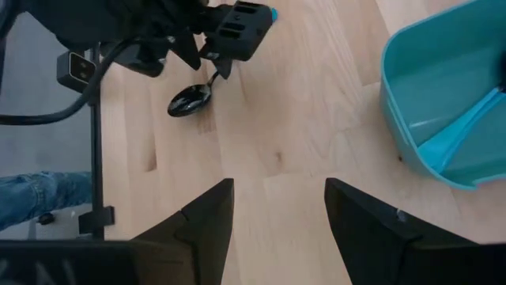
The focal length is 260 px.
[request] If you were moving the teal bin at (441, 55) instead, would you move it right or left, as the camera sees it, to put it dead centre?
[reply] left
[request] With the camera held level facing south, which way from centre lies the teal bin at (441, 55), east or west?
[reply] west
